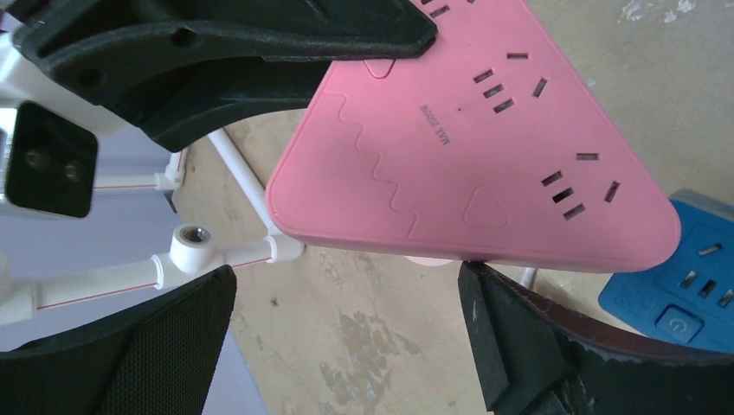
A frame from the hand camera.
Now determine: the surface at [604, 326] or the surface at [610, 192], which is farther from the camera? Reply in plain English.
The surface at [610, 192], it's more distant.
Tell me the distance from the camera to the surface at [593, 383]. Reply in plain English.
Estimated at 7.1 cm.
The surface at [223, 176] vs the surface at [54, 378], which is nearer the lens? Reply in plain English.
The closer one is the surface at [54, 378].
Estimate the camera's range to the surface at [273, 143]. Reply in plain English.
Depth: 51.2 cm.
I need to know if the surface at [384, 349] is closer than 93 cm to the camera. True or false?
true
